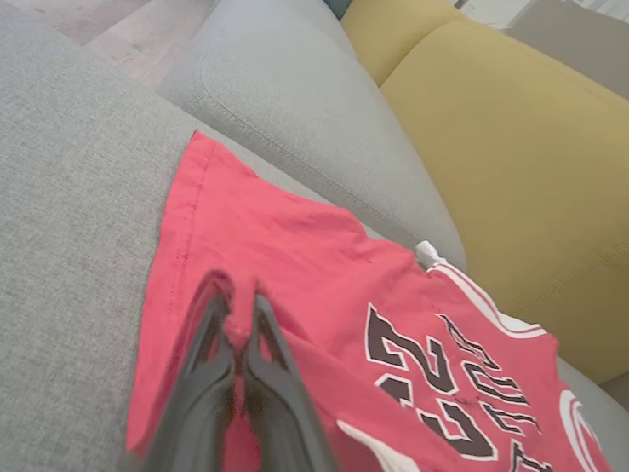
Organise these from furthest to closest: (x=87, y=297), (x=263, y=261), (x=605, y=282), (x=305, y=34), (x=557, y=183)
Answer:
(x=305, y=34)
(x=557, y=183)
(x=605, y=282)
(x=263, y=261)
(x=87, y=297)

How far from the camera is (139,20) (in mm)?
1497

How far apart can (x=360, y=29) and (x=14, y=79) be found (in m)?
2.12

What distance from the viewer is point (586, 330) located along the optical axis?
72.0 centimetres

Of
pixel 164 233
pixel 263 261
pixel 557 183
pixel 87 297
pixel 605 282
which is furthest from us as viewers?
pixel 557 183

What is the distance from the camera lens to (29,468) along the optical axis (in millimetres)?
106

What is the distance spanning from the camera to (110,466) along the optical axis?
12.2 cm

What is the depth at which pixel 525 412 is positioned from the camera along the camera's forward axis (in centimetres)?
32.0

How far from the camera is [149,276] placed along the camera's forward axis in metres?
0.18

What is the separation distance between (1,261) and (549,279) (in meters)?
0.74

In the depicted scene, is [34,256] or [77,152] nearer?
[34,256]

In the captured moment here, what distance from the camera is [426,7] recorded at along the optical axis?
167.5 cm

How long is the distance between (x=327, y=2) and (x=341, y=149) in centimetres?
216.6

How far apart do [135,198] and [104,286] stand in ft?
0.22

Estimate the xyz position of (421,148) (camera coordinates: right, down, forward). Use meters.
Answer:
(0.266, -0.220, 1.150)

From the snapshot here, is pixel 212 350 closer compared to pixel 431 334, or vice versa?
pixel 212 350

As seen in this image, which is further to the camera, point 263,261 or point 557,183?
point 557,183

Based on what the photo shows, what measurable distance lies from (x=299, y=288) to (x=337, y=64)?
902 mm

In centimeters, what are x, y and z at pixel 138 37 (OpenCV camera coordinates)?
(-59.9, -68.1, 138.7)

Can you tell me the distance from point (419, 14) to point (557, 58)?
0.49 metres

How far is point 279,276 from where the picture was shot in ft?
0.81

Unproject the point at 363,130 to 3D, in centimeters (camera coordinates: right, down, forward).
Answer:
(7.9, -17.5, 74.2)

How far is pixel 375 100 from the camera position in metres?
1.07
